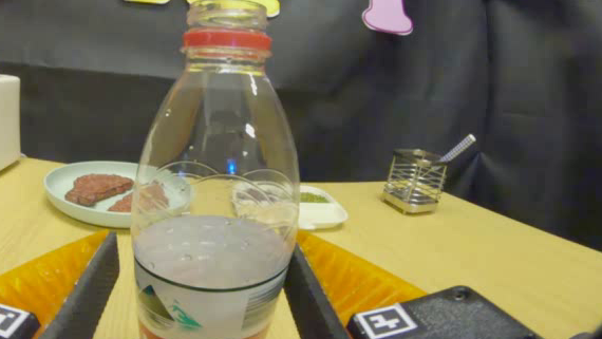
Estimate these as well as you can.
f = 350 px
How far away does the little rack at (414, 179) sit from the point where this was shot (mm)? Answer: Close to 562 millimeters.
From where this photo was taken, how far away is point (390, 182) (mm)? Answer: 599 millimeters from the camera.
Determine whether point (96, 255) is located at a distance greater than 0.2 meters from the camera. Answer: No
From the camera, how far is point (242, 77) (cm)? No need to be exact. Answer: That's 10 centimeters.
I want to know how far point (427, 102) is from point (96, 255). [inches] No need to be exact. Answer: Approximately 36 inches.
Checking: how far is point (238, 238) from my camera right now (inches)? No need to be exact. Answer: Roughly 4 inches from the viewpoint.
